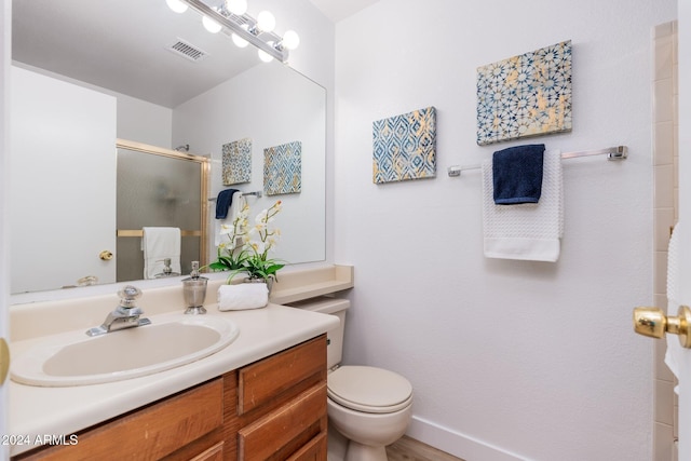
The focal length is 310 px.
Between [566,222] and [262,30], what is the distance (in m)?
1.57

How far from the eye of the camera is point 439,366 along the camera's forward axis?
1.55m

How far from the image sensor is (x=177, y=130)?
124cm

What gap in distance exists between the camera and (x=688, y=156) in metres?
0.43

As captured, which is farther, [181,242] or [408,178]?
[408,178]

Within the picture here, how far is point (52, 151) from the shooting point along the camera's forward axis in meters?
0.95

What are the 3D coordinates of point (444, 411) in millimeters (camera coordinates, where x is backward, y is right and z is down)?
(-1544, 485, 890)

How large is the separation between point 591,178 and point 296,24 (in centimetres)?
161

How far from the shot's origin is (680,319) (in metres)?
0.42

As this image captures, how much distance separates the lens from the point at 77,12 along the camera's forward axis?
1.03 meters

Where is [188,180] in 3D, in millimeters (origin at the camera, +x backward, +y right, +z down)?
(-1289, -644, -204)

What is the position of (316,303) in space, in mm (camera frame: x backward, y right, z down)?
(-1693, -154, 395)

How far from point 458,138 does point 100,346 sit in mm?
1564

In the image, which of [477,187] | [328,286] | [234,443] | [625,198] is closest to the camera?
[234,443]

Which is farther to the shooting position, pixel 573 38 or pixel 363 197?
pixel 363 197

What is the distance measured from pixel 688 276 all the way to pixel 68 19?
1.66m

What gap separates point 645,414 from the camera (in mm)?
1112

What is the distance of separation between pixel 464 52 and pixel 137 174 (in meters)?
1.50

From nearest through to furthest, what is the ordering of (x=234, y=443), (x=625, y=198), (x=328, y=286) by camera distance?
(x=234, y=443)
(x=625, y=198)
(x=328, y=286)

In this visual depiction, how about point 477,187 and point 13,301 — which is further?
point 477,187

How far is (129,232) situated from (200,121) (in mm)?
531

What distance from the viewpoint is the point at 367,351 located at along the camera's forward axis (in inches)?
70.8

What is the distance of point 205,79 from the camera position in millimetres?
1373
